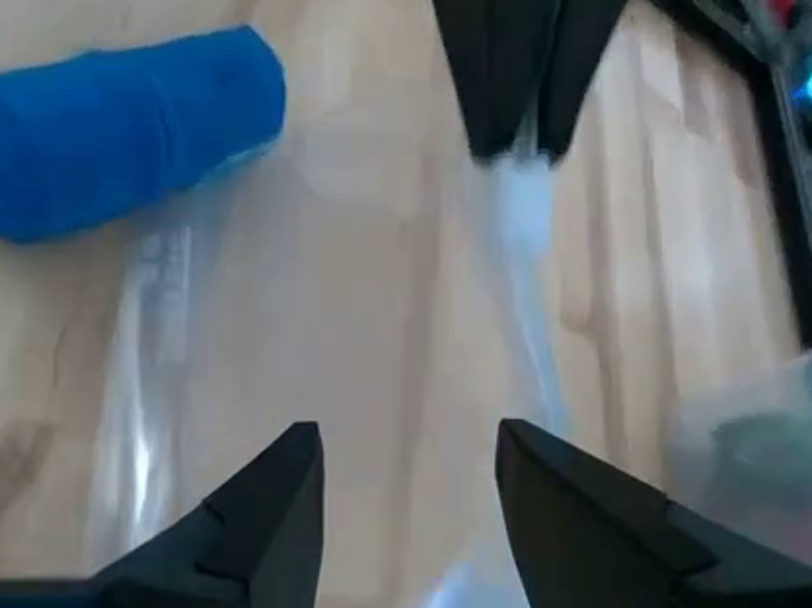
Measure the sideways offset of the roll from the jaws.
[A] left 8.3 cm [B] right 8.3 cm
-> [A]
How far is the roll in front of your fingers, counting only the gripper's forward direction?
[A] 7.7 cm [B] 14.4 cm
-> [A]
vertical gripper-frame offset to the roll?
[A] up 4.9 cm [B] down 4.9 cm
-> [A]
